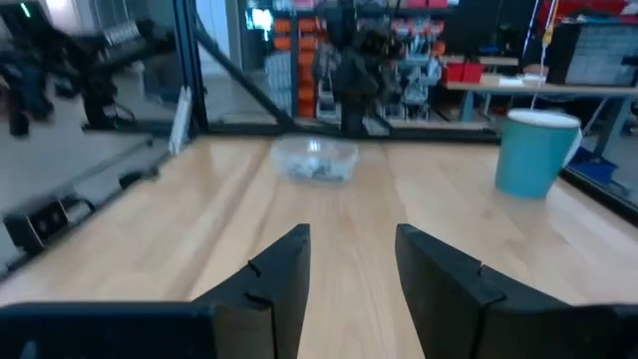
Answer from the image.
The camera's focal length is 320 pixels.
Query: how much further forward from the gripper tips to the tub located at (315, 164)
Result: approximately 0.404 m
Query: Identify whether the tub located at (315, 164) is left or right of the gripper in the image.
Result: left
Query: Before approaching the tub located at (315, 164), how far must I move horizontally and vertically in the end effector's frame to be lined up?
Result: left 0.020 m and down 0.102 m
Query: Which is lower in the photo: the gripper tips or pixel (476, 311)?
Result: pixel (476, 311)
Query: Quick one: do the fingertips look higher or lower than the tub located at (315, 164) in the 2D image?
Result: lower
